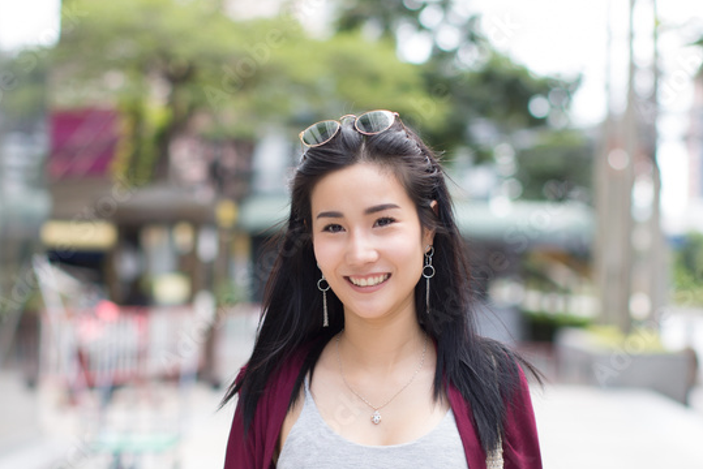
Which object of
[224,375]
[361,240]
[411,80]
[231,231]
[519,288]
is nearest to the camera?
[361,240]

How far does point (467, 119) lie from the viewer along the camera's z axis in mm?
19226

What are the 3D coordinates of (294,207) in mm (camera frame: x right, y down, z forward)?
(-103, -47, 1817)

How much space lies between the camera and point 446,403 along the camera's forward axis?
1742 millimetres

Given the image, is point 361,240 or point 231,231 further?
point 231,231

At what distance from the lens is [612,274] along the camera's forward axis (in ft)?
54.7

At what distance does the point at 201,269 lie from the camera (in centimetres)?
1521

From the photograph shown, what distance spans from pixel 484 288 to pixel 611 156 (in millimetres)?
14984

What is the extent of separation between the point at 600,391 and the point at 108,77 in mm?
9016

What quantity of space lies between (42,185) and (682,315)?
48388mm

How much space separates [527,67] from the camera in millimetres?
18461

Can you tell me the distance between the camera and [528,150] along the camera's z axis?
2532 centimetres

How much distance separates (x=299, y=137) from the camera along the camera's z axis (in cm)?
189

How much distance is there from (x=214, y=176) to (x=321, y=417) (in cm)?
2172

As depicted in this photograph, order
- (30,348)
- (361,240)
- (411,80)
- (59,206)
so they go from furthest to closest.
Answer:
(59,206) > (411,80) > (30,348) > (361,240)

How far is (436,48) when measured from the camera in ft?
57.9

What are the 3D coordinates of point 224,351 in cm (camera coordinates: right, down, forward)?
(-196, 181, 1560)

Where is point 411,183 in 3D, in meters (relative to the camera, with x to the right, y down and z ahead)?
(0.10, -0.09, 1.75)

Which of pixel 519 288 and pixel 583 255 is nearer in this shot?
pixel 583 255

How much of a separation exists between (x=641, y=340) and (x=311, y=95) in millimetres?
6413

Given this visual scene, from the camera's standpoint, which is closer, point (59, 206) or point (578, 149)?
point (59, 206)

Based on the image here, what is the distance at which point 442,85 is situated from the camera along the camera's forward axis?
709 inches

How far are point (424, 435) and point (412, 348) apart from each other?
21cm
